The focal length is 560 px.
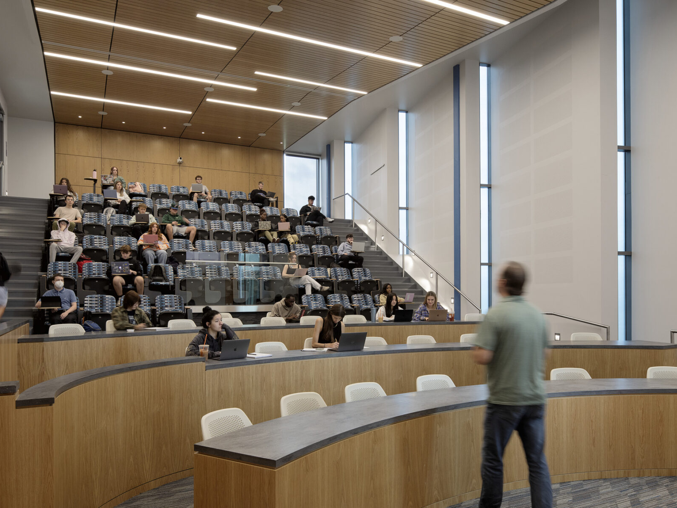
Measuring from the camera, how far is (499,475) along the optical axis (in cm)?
340

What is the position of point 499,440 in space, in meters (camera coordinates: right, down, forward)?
(0.97, 1.12, 3.40)

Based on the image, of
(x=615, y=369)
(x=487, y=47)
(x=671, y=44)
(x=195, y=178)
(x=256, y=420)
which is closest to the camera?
(x=256, y=420)

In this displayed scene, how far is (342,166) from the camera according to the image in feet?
68.4

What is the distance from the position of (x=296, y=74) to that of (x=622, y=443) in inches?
405

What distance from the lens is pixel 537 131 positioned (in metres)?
12.0

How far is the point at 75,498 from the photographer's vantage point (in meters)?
3.52

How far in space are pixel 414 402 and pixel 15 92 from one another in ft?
47.9

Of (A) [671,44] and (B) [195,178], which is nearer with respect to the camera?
(A) [671,44]

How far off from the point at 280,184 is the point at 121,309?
14.1 metres

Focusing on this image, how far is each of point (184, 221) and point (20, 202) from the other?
405 cm

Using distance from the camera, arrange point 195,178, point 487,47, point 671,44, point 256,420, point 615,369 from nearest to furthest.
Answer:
point 256,420 < point 615,369 < point 671,44 < point 487,47 < point 195,178

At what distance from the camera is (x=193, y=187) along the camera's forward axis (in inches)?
654

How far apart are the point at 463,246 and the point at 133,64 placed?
8.55 m

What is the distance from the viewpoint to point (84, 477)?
367 cm

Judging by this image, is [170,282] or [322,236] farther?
[322,236]

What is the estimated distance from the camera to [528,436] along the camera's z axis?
11.3ft

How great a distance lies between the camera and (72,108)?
15.7 m

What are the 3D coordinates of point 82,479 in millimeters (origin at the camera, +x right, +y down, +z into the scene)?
(-1664, 1463, 3643)

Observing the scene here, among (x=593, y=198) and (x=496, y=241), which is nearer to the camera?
(x=593, y=198)

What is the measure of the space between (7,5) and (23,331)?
22.2 feet

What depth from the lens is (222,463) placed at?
2.60 m

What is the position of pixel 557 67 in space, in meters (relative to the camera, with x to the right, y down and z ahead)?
(4.40, -3.76, 11.39)
